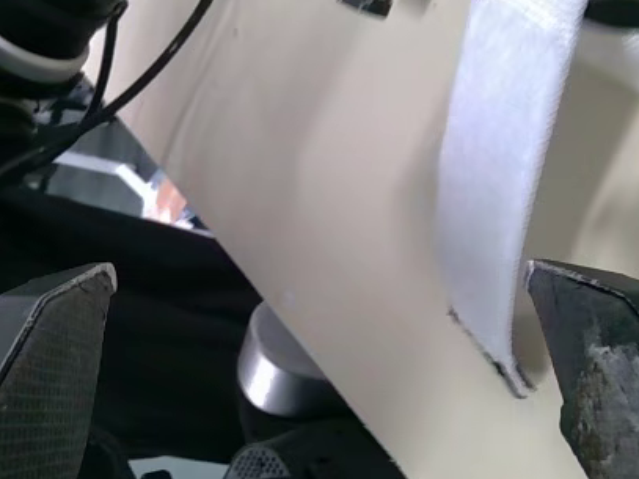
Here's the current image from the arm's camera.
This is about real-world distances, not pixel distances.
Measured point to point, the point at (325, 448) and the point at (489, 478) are 18 centimeters apart.
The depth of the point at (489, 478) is 15 centimeters.
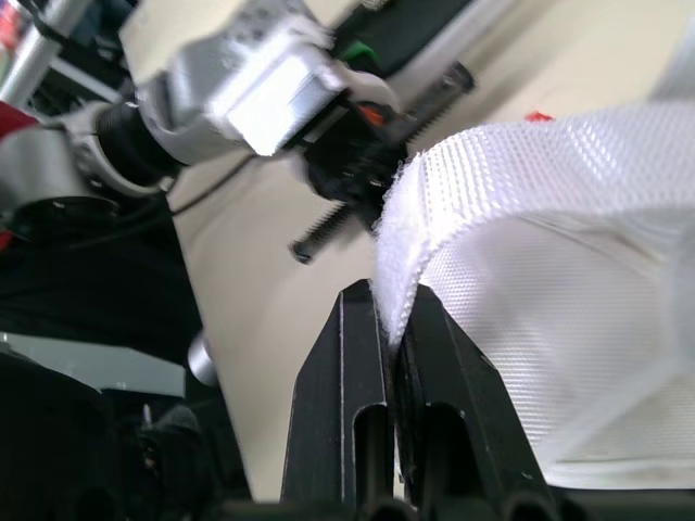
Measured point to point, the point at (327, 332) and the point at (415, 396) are 2 centimeters apart.
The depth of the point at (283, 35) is 14 centimeters.
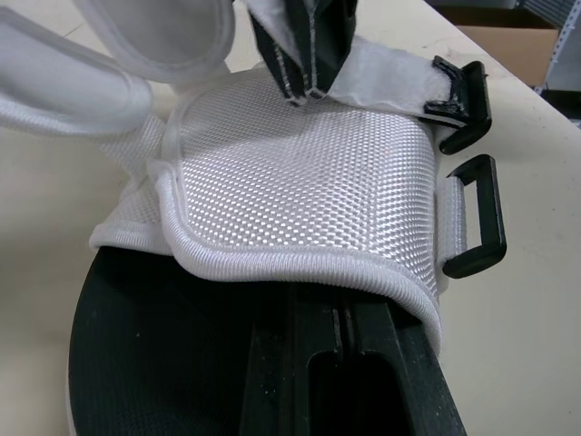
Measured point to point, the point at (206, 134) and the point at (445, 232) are 7 centimeters apart.
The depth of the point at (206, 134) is 10 centimeters.
